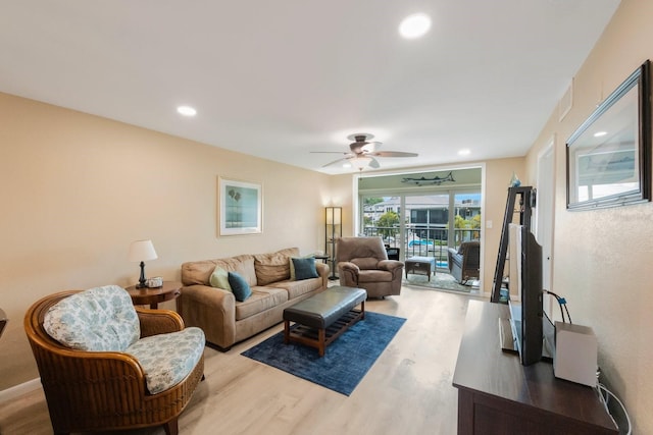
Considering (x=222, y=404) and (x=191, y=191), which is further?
(x=191, y=191)

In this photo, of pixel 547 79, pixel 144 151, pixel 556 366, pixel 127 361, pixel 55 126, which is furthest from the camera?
pixel 144 151

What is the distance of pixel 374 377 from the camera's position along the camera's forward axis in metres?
2.33

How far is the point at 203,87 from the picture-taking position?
2035mm

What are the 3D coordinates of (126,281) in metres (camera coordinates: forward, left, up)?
(2.78, 2.08, -0.67)

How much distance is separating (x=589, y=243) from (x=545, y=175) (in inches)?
75.6

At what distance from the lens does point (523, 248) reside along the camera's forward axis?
1261mm

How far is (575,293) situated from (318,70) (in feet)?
7.18

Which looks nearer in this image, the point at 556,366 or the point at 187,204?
the point at 556,366

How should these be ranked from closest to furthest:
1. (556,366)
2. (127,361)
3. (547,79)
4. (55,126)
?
(556,366) < (127,361) < (547,79) < (55,126)

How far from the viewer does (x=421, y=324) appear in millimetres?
3434

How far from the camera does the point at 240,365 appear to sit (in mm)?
2543

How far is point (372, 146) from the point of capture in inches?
129

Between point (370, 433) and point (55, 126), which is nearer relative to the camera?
point (370, 433)

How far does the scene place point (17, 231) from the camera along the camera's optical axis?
2.15 metres

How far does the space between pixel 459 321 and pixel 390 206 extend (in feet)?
12.3

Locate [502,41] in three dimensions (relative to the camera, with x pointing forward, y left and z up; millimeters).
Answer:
(1491, -981, 984)

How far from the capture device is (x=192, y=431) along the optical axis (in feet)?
5.78

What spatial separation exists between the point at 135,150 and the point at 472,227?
20.9 ft

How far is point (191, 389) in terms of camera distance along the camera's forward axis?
1.85 metres

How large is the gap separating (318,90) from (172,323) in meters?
2.24

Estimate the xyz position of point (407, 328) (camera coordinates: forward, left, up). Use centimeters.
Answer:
(331, -100, -138)

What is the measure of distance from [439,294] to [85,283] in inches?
190
